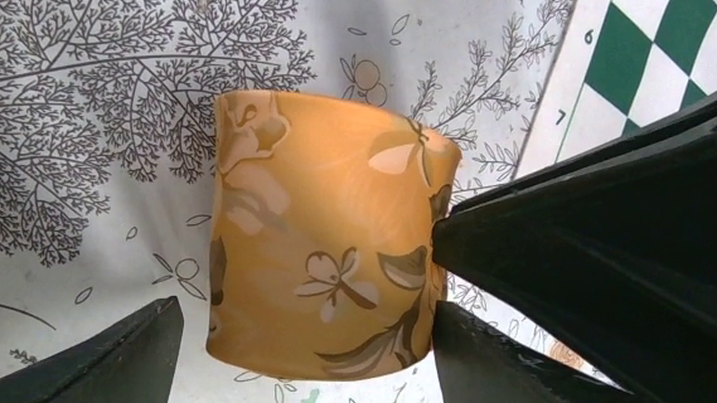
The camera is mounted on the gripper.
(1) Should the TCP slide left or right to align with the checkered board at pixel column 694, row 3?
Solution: Right.
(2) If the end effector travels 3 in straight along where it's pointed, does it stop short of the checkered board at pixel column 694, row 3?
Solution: Yes.
